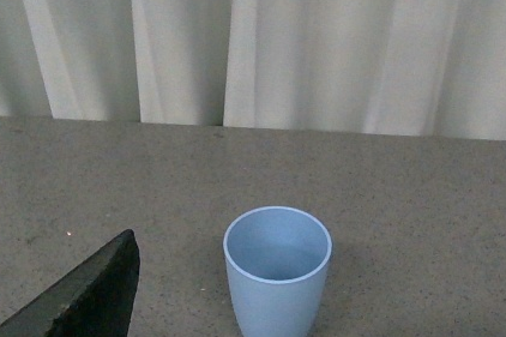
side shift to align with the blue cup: left by 17 mm
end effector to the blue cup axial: 223 mm
